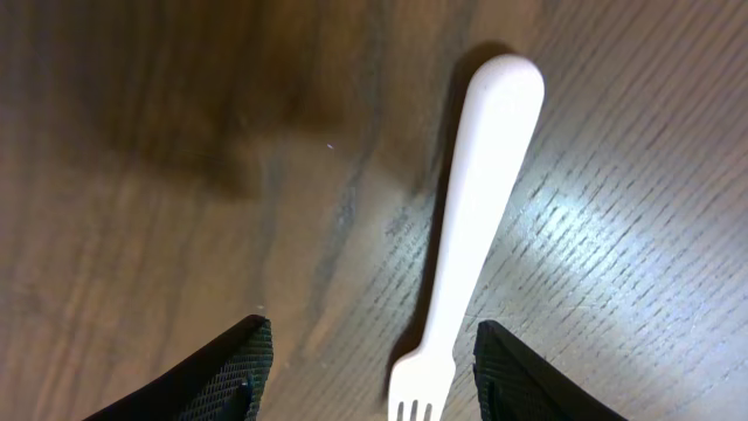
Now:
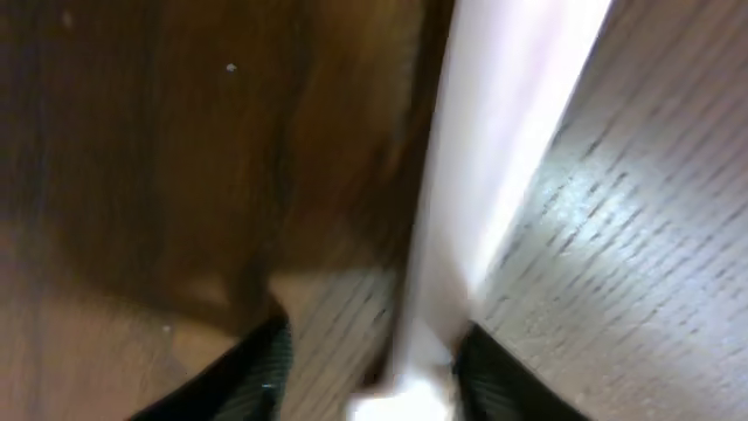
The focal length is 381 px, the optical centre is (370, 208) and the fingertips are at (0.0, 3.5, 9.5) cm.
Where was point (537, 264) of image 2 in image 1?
[506, 265]
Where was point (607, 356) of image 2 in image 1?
[556, 330]
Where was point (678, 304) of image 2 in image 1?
[598, 293]
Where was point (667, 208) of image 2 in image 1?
[584, 229]
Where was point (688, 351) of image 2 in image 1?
[610, 327]
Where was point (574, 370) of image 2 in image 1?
[535, 340]
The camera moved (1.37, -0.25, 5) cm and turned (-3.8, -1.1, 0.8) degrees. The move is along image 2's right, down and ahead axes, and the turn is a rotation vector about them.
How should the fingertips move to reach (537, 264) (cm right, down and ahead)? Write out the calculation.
Match in image 1: (506, 265)
Lens distortion: small
Without the rotation = (506, 265) rotated by (3.8, 1.1, -0.8) degrees = (514, 238)
Disparity in y = 238 - 264 = -26 px
Pixels from centre = 238 - 208 = 30 px
Depth = (focal length × move down - pixels from centre × move ahead) / disparity = (381 × (-0.25) - 30 × 5) / (-26) = (-95.25 - 150) / (-26) = -245.25 / (-26) = 9.4 cm
Right of the camera = (x - centre x) × depth / focal length = (537 - 370) × 9.4 / 381 = 4.1 cm
Down from the camera = (y - centre y) × depth / focal length = (264 - 208) × 9.4 / 381 = 1.4 cm
From the fingertips = (right, down, depth) - fingertips = (4.1, 1.4, 9.4) - (0.0, 3.5, 9.5) = (4.1, -2.1, -0.1) cm
Between the fingers? no
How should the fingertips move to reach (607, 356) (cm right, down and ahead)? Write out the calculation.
Match in image 1: (556, 330)
Lens distortion: small
Without the rotation = (556, 330) rotated by (3.8, 1.1, -0.8) degrees = (563, 301)
Disparity in y = 301 - 356 = -55 px
Pixels from centre = 301 - 208 = 93 px
Depth = (focal length × move down - pixels from centre × move ahead) / disparity = (381 × (-0.25) - 93 × 5) / (-55) = (-95.25 - 465) / (-55) = -560.25 / (-55) = 10.2 cm
Right of the camera = (x - centre x) × depth / focal length = (607 - 370) × 10.2 / 381 = 6.3 cm
Down from the camera = (y - centre y) × depth / focal length = (356 - 208) × 10.2 / 381 = 4.0 cm
From the fingertips = (right, down, depth) - fingertips = (6.3, 4.0, 10.2) - (0.0, 3.5, 9.5) = (6.3, 0.5, 0.7) cm
Between the fingers? no
